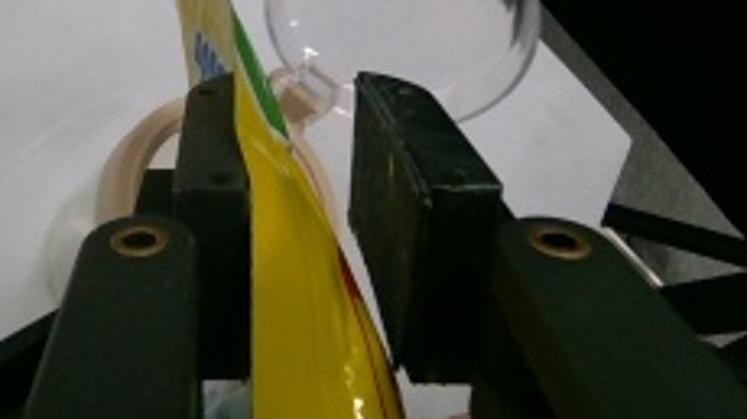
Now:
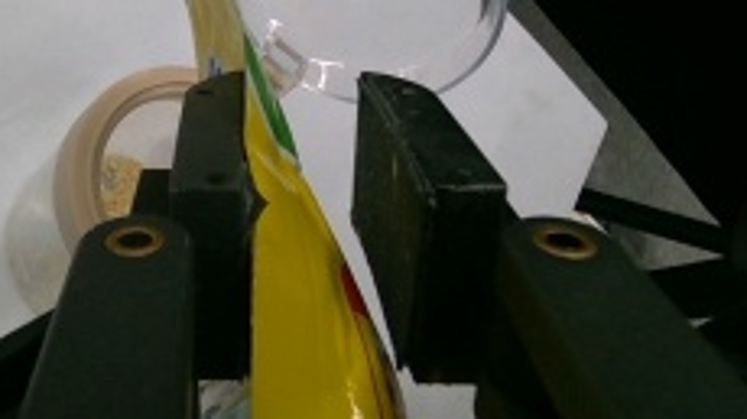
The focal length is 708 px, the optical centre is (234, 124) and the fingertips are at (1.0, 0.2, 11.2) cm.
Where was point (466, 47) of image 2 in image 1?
[498, 72]
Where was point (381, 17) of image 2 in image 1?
[414, 45]
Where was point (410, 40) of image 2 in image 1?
[443, 66]
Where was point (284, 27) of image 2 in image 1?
[318, 56]
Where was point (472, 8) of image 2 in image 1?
[503, 34]
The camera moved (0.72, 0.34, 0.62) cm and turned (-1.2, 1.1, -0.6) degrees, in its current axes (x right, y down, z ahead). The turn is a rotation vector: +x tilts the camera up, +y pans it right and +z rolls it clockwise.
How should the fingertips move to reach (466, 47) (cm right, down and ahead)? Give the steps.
Same point in image 1: (498, 72)
Lens distortion: small
Corrected for the turn = (498, 72) rotated by (1.2, -1.1, 0.6) degrees = (484, 60)
Shift in x = 484 - 466 = 18 px
Pixels from centre = 484 - 234 = 250 px
Depth = (focal length × move right - pixels from centre × move ahead) / shift = (708 × 0.72 - 250 × 0.62) / 18 = (509.76 - 155) / 18 = 354.76 / 18 = 19.7 cm
Right of the camera = (x - centre x) × depth / focal length = (466 - 234) × 19.7 / 708 = 6.5 cm
Down from the camera = (y - centre y) × depth / focal length = (47 - 124) × 19.7 / 708 = -2.1 cm
From the fingertips = (right, down, depth) - fingertips = (6.5, -2.1, 19.7) - (1.0, 0.2, 11.2) = (5.5, -2.3, 8.5) cm
Between the fingers? no
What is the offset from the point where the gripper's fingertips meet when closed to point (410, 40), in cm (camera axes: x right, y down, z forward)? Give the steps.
Same point in image 1: (443, 66)
Lens distortion: small
Corrected for the turn = (443, 66) rotated by (1.2, -1.1, 0.6) degrees = (429, 54)
Shift in x = 429 - 410 = 19 px
Pixels from centre = 429 - 234 = 195 px
Depth = (focal length × move right - pixels from centre × move ahead) / shift = (708 × 0.72 - 195 × 0.62) / 19 = (509.76 - 120.9) / 19 = 388.86 / 19 = 20.5 cm
Right of the camera = (x - centre x) × depth / focal length = (410 - 234) × 20.5 / 708 = 5.1 cm
Down from the camera = (y - centre y) × depth / focal length = (40 - 124) × 20.5 / 708 = -2.4 cm
From the fingertips = (right, down, depth) - fingertips = (5.1, -2.4, 20.5) - (1.0, 0.2, 11.2) = (4.1, -2.6, 9.3) cm
Between the fingers? no
